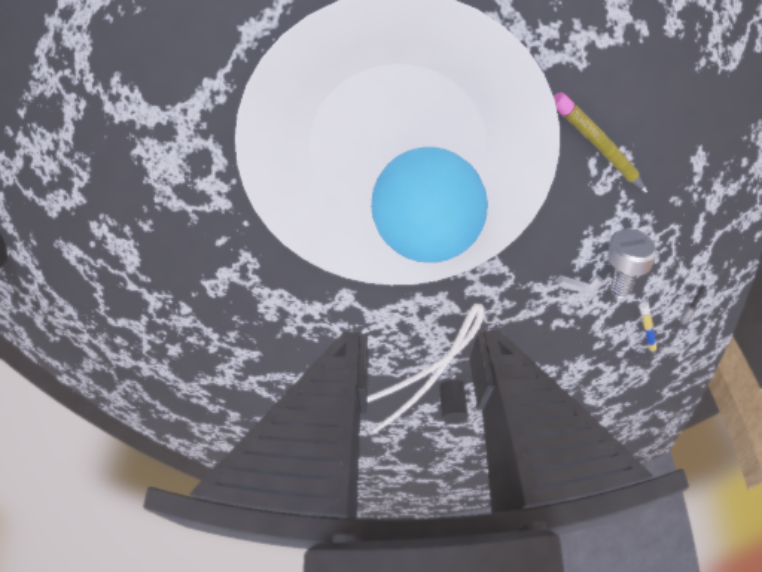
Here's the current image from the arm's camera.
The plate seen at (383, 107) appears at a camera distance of 180 millimetres.
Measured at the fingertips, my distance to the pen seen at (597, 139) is 175 millimetres.
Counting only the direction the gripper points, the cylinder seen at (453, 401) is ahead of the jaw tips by 113 millimetres.
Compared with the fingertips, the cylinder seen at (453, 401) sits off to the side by 62 millimetres to the right.
